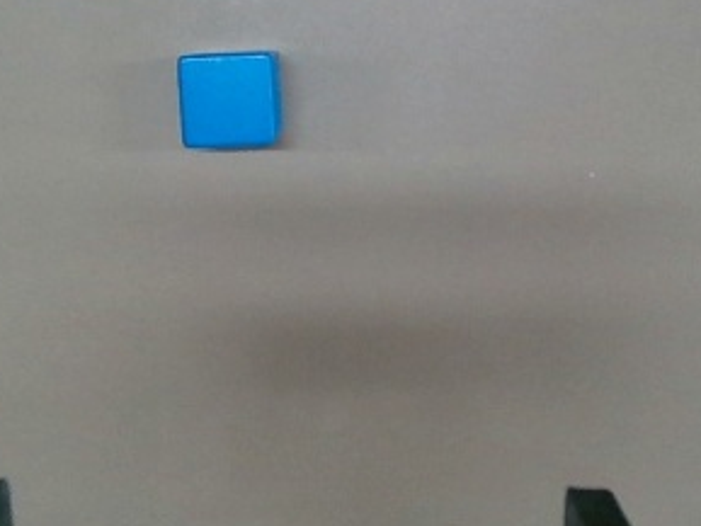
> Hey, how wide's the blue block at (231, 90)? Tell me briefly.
A gripper closing on the blue block at (231, 90) needs an opening of about 5.4cm.
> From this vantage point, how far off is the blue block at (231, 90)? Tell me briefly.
The blue block at (231, 90) appears at a camera distance of 50.3cm.
